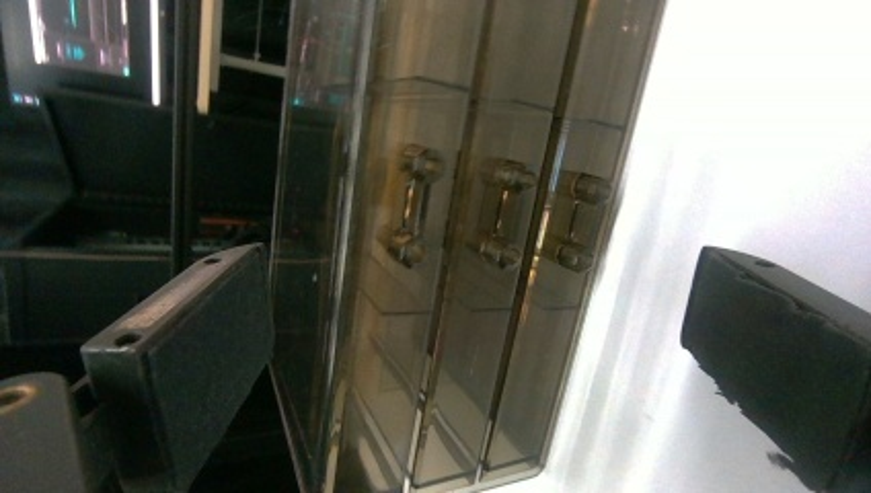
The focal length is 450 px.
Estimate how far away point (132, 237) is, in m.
1.56
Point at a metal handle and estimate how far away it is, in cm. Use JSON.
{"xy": [422, 165], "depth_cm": 13.3}
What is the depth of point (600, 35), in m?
0.15
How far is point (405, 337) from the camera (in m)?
0.15
